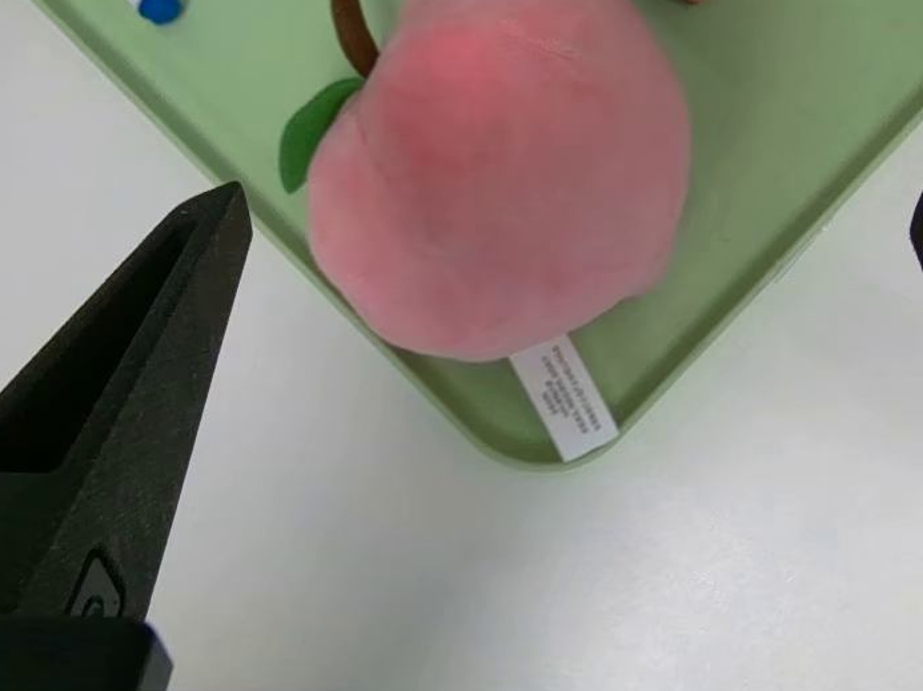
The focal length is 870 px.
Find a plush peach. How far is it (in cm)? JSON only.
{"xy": [505, 149], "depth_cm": 21.5}
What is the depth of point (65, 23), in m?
0.31
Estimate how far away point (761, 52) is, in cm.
29.8
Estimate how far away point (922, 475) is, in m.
0.28
